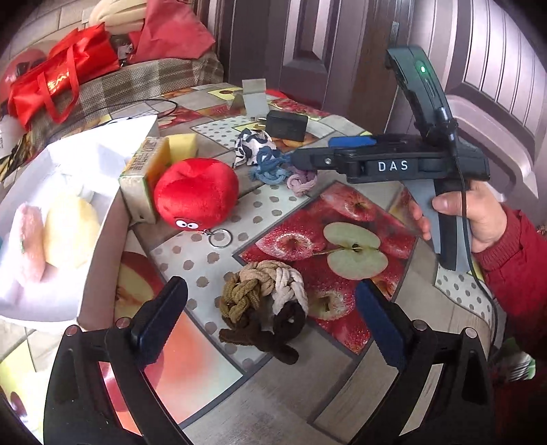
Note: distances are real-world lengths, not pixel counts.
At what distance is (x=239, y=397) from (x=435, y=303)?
6.93 inches

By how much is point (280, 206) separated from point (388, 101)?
1.476 ft

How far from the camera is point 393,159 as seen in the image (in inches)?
4.49

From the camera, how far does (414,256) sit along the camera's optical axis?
0.568 ft

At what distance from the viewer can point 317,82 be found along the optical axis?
0.62 meters

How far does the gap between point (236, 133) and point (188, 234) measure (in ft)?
0.70

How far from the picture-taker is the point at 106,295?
0.10 metres

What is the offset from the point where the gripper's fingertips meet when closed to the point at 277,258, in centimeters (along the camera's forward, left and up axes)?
(2.8, -0.5, 0.9)

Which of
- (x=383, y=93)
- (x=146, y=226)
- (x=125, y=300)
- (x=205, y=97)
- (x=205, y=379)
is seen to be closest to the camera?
(x=205, y=379)

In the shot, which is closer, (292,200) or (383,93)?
(292,200)

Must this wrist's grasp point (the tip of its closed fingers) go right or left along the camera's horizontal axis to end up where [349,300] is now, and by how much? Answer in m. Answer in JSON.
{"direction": "right", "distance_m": 0.057}

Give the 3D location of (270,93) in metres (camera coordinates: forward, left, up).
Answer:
(0.738, 0.001, 0.528)

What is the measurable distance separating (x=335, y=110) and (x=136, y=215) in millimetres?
692

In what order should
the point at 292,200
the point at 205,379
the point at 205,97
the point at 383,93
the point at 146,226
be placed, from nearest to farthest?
the point at 205,379 → the point at 146,226 → the point at 292,200 → the point at 383,93 → the point at 205,97

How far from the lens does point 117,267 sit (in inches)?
5.05

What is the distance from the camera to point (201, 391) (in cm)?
8.8

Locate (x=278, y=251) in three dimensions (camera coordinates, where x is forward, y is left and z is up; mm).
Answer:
(163, -6, -21)

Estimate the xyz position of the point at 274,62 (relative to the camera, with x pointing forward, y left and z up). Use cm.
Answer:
(68.5, -1.6, 66.6)

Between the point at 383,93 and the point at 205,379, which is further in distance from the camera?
the point at 383,93

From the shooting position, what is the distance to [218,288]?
13.8 cm

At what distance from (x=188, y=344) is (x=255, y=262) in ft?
0.23

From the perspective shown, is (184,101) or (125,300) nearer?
(125,300)

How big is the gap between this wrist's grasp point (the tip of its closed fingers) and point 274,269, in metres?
0.007

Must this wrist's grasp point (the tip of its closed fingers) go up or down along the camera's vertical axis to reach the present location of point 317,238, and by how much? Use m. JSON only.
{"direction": "up", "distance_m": 0.022}

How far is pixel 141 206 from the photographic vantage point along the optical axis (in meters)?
0.15

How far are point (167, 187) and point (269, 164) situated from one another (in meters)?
0.11

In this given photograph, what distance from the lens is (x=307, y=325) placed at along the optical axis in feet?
0.41
